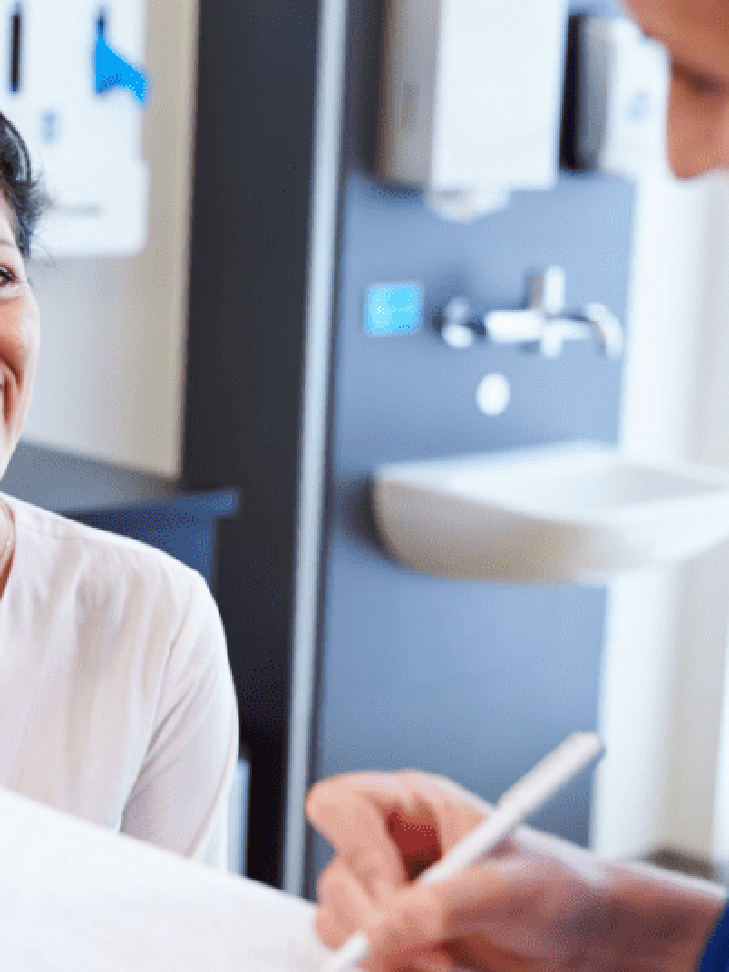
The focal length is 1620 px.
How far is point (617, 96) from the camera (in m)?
2.605
